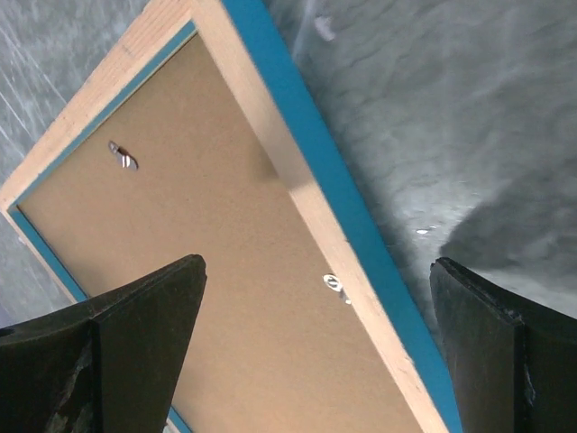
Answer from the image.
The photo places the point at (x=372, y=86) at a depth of 130 mm.
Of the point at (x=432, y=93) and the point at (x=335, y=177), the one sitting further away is the point at (x=335, y=177).
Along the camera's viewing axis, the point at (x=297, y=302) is 204 mm out.
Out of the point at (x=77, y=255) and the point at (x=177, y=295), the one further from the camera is the point at (x=77, y=255).
